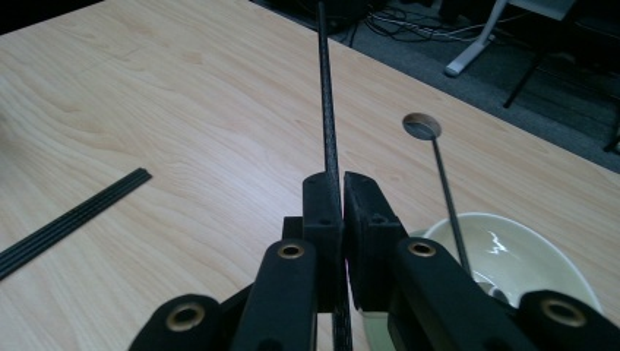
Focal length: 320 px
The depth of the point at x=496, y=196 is 342 mm.
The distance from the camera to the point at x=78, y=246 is 277 mm.
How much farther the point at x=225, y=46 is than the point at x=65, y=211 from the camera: 180 mm.
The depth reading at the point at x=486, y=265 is 259 mm.
